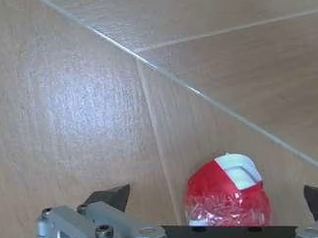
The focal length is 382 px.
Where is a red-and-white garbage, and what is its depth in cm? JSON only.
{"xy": [227, 193], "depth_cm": 22.2}
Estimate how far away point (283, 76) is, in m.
0.27
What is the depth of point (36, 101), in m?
0.24
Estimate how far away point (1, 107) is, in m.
0.24
